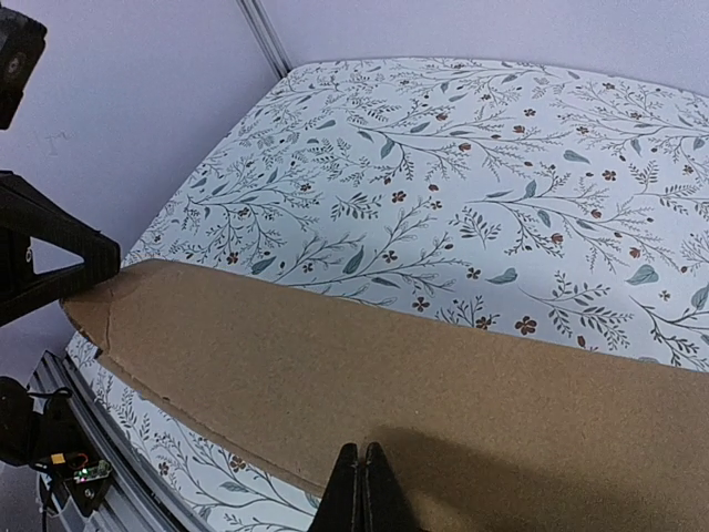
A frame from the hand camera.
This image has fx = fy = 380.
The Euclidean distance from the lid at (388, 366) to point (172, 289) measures 0.105 metres.
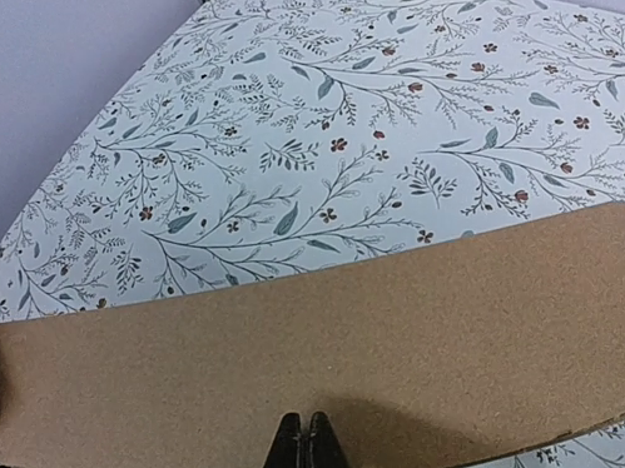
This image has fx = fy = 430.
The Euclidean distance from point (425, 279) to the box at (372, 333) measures 0.021 metres.
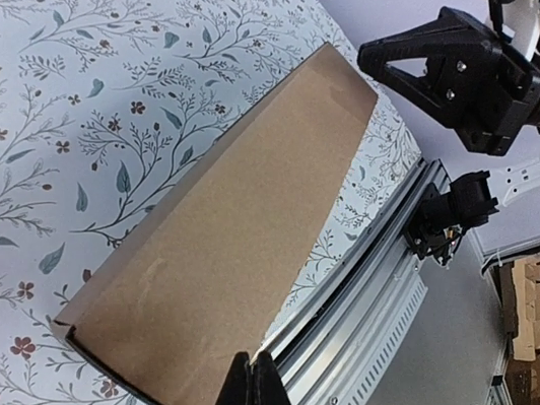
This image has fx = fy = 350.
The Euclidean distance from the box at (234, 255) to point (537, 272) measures 1.235 metres.
